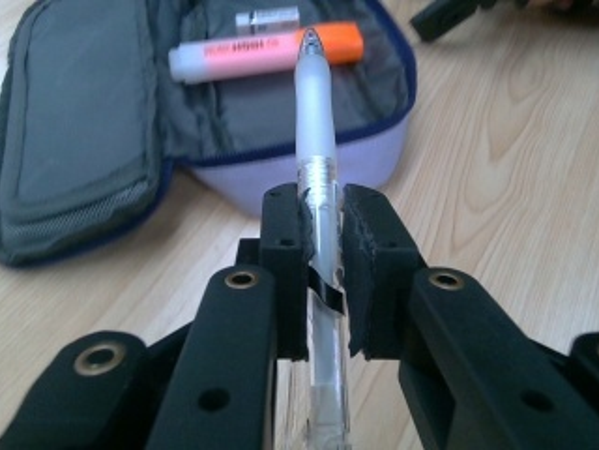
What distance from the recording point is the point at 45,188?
0.665ft

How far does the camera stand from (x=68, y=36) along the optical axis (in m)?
0.255

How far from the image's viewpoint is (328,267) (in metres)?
0.094

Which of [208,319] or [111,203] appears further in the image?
[111,203]

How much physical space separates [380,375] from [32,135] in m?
0.223

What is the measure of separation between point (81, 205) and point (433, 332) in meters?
0.180

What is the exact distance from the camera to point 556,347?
0.609 ft

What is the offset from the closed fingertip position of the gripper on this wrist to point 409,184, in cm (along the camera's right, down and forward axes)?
(5.3, -2.5, 12.0)

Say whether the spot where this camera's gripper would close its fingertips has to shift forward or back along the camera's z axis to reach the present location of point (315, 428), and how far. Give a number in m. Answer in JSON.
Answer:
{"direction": "back", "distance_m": 0.027}

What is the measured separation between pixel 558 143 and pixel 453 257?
11.2cm

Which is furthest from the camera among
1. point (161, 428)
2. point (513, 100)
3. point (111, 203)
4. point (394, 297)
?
point (513, 100)

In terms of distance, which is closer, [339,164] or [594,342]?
[594,342]

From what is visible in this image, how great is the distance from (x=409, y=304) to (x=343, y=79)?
0.217 meters

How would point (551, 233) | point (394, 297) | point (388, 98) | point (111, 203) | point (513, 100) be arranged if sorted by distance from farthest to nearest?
1. point (513, 100)
2. point (388, 98)
3. point (551, 233)
4. point (111, 203)
5. point (394, 297)

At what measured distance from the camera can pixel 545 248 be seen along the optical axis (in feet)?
0.695

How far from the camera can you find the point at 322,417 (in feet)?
0.279

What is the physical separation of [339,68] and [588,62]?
7.14 inches

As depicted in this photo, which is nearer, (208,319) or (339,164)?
(208,319)

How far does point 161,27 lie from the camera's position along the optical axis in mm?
267

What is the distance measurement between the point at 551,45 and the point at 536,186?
13.7 cm

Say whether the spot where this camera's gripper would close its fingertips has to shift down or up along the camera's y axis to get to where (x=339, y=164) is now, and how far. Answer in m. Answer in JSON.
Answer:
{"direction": "up", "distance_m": 0.032}

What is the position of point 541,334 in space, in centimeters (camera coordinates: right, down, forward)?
(11.3, 5.1, 18.8)

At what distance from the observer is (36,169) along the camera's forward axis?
0.211 m

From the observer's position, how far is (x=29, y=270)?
0.661ft

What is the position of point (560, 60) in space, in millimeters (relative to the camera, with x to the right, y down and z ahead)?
(187, -117, 290)

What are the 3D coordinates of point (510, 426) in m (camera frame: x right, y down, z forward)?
(0.024, 0.023, 0.046)

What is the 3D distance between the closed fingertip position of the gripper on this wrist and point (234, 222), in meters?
0.115
